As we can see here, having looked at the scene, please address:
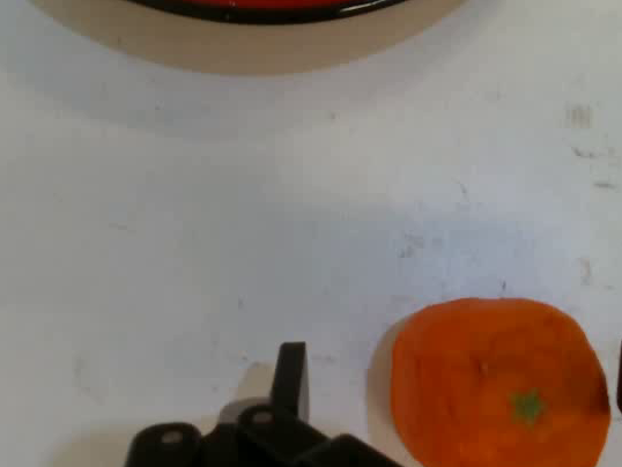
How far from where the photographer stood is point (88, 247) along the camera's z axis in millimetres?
245

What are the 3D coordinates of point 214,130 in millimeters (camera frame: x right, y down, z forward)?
(-34, -37, 252)

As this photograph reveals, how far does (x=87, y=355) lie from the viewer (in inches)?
9.37

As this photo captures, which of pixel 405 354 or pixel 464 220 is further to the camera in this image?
pixel 464 220

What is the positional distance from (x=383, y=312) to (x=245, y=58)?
10.5cm

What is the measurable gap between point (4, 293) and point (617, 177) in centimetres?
21.6

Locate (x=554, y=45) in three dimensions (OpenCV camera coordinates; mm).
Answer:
(89, -69, 255)

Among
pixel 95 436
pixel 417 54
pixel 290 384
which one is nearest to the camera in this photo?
pixel 290 384

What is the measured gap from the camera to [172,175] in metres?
0.249

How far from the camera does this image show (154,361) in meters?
0.237

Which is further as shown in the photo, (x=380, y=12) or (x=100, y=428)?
(x=380, y=12)

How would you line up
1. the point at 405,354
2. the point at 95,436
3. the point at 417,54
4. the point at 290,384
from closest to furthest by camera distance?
the point at 290,384, the point at 405,354, the point at 95,436, the point at 417,54

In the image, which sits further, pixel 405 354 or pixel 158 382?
pixel 158 382

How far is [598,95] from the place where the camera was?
252 millimetres

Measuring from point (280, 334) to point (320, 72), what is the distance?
0.315 feet

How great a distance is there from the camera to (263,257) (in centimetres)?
24.3

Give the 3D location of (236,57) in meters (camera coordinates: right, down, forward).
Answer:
(-0.027, -0.064, 0.257)

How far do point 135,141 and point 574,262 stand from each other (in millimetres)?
160

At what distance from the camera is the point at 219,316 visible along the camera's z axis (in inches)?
9.44

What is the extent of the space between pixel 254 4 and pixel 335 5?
26 millimetres

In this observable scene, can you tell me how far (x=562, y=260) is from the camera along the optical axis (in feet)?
0.793

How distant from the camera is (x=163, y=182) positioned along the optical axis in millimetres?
249

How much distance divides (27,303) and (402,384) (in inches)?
5.10
